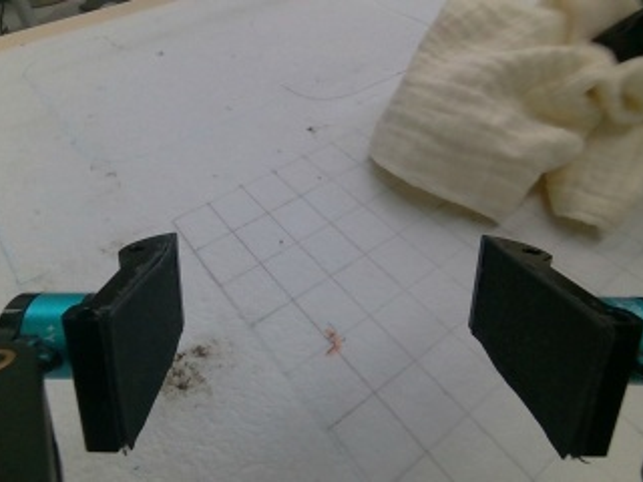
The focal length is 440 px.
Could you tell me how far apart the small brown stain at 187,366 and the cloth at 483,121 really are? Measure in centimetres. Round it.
16 centimetres

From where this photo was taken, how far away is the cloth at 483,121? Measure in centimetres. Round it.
20 centimetres

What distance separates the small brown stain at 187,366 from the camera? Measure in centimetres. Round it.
15 centimetres

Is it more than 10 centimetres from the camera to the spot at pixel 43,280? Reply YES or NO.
YES

